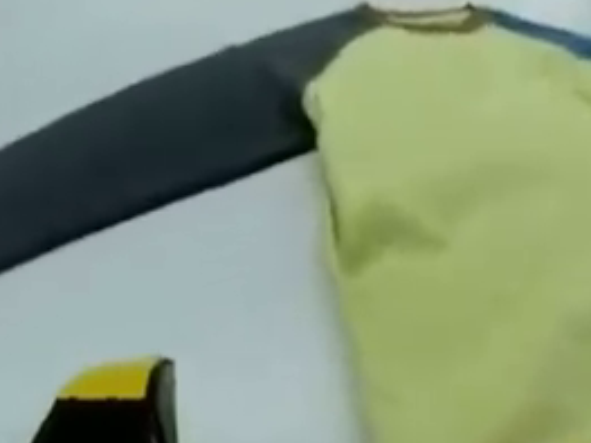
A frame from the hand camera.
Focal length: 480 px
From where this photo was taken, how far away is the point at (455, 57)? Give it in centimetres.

Around 35 cm

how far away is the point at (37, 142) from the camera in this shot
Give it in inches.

Around 11 in

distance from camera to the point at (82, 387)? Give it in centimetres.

Around 9 cm

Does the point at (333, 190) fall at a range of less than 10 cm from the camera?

No

